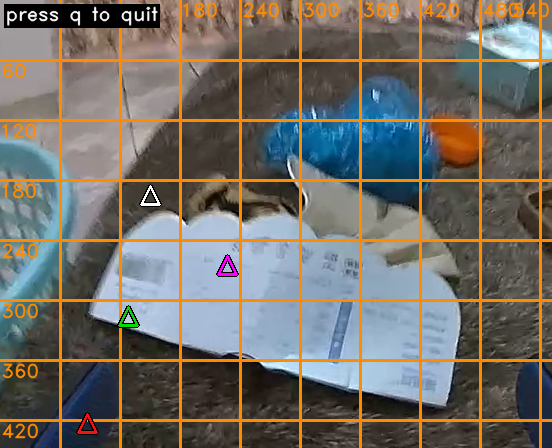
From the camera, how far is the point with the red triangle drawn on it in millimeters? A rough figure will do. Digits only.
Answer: 93
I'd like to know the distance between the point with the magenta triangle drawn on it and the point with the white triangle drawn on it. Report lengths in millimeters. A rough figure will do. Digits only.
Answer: 107
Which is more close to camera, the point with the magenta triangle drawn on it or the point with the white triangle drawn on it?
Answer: point with the magenta triangle drawn on it
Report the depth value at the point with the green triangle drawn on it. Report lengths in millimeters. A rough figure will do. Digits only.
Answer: 189
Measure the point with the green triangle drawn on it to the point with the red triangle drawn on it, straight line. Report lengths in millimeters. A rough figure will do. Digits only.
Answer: 98
